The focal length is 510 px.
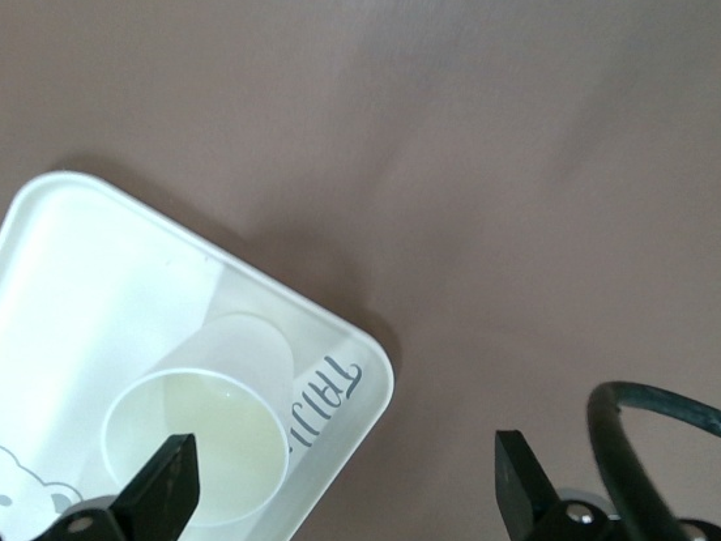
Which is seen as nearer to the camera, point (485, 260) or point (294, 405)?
point (485, 260)

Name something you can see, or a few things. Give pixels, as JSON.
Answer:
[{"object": "cup", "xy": [200, 442]}]

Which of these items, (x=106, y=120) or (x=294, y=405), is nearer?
(x=106, y=120)

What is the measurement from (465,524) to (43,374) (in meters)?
0.270

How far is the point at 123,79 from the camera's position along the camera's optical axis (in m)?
0.249

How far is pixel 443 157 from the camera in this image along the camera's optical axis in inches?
10.01

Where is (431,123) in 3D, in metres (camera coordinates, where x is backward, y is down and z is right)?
(-0.249, -0.073, 0.036)

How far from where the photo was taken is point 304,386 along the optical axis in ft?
0.964

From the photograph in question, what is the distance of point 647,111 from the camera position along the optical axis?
0.798 ft

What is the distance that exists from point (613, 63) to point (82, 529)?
10.65 inches

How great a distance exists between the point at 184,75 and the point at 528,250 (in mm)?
196

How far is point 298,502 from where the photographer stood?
1.025 ft

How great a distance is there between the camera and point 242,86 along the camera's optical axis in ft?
0.813

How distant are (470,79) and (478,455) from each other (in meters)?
0.216

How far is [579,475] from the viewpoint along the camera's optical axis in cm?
30.8

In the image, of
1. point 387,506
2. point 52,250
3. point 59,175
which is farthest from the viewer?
point 387,506

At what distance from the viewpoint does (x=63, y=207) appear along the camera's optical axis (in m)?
0.265

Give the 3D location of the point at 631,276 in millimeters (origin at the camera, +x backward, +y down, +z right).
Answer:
(-269, 3, 148)
